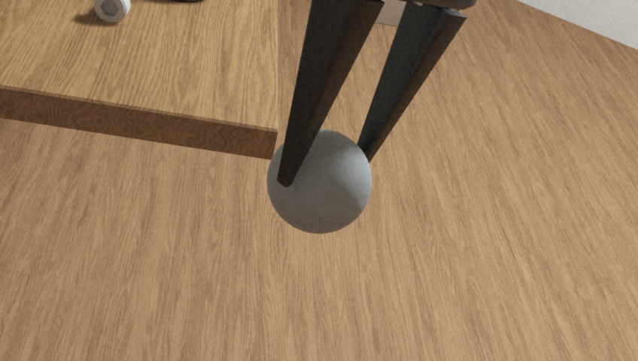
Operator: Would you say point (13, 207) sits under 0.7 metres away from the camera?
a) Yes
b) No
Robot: b
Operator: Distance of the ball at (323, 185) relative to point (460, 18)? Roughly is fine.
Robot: 0.1 metres.
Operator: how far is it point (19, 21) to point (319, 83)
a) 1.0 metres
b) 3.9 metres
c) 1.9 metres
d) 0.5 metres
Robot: d
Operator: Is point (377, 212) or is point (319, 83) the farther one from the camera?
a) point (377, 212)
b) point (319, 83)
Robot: a
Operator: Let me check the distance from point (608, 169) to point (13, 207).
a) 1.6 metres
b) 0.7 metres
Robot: a
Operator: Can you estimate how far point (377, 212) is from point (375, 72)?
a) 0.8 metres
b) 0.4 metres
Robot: a
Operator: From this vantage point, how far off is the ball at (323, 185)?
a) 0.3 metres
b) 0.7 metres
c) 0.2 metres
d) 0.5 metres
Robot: d
